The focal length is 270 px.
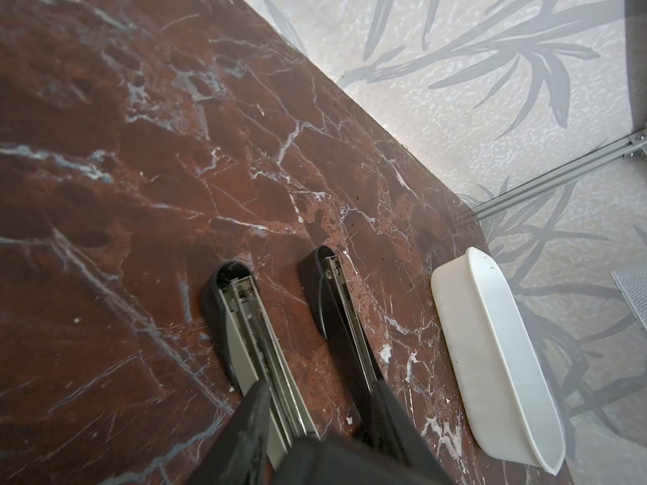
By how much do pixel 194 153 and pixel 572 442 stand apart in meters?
0.891

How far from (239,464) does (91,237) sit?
134mm

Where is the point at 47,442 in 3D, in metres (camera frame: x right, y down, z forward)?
(-0.107, 0.072, 0.104)

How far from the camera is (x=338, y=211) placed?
0.302 meters

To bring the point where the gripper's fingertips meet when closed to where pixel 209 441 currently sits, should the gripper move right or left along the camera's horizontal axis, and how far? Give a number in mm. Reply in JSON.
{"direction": "left", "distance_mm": 58}

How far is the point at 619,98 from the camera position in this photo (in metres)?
0.554

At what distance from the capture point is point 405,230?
1.343 ft

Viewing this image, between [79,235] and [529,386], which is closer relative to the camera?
[79,235]

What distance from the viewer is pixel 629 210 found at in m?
0.628

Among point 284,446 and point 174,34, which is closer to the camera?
point 284,446

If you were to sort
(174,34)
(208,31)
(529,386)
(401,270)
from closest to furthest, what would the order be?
(174,34) → (208,31) → (401,270) → (529,386)

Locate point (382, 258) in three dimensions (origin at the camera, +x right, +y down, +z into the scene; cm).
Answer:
(7.2, 1.8, 33.3)

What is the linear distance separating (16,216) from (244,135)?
160 mm

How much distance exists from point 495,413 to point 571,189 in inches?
26.68

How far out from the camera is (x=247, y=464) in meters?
0.070

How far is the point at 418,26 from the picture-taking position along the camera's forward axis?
1.337ft

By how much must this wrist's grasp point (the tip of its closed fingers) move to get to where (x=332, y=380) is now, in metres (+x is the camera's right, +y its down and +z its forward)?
(0.009, 0.050, 0.119)

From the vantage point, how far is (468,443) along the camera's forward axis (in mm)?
317

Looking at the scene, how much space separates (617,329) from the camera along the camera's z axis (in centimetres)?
59.7

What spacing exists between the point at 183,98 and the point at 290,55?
0.204 metres

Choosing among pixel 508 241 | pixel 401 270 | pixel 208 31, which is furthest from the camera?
pixel 508 241

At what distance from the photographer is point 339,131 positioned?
37.5 centimetres

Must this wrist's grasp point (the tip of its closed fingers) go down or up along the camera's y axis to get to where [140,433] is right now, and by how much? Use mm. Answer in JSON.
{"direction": "down", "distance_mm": 31}

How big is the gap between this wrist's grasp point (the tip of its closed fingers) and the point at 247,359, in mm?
65

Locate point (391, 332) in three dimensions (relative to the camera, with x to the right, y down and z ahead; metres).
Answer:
(0.072, 0.089, 0.291)

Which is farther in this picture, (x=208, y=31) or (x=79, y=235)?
(x=208, y=31)

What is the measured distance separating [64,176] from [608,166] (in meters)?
0.993
